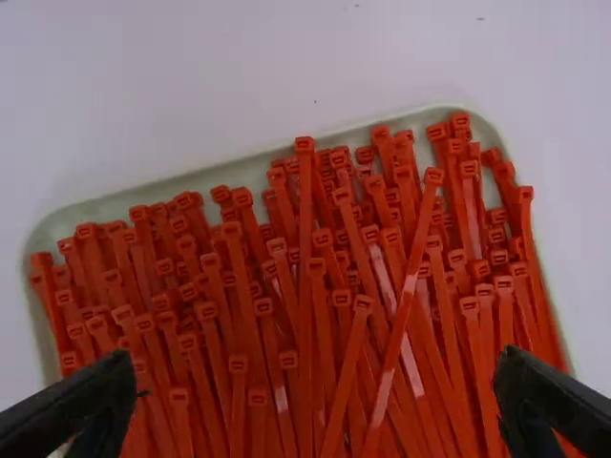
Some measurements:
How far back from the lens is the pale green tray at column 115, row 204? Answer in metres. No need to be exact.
0.20 m

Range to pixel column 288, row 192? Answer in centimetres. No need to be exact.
19 cm

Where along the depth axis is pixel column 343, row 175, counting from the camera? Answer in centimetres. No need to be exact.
19 cm

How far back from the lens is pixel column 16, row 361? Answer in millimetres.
196 mm

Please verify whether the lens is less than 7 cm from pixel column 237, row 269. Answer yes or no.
No

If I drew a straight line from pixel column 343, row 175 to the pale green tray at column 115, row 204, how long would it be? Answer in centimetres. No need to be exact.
12 cm

